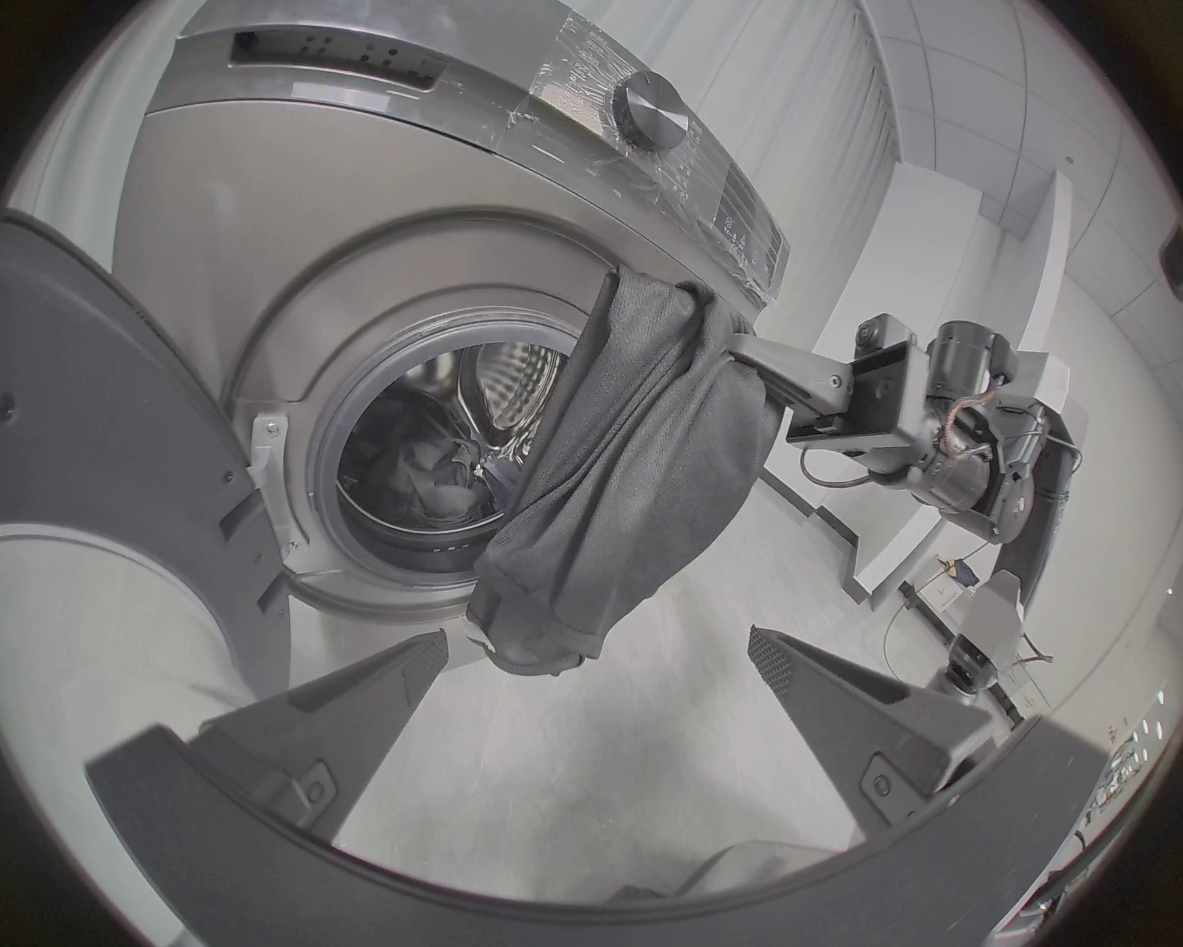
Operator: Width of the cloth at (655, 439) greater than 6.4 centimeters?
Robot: Yes
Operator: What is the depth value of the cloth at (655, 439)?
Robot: 0.156 meters
